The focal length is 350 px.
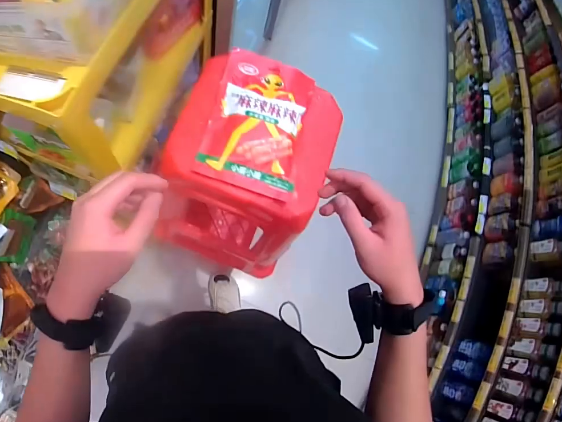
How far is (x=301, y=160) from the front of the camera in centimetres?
62.7

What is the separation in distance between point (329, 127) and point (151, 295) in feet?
3.830

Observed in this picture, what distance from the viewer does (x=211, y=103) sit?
2.011 ft

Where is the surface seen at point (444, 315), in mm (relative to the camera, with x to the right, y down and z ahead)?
(812, 443, 1493)

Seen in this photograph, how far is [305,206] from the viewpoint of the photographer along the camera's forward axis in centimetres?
63.3

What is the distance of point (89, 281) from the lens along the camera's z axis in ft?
0.967

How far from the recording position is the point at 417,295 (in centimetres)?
38.0

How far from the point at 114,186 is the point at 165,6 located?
0.440m

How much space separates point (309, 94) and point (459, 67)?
84.28 inches

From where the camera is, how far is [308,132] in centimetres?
64.3

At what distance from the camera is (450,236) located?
5.551 feet

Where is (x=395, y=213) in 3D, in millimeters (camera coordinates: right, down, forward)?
(125, 1, 364)

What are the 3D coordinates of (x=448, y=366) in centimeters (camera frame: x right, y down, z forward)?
(75.5, 58.8, 125.1)

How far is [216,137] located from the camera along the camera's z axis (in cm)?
59.4

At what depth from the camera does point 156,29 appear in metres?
0.586
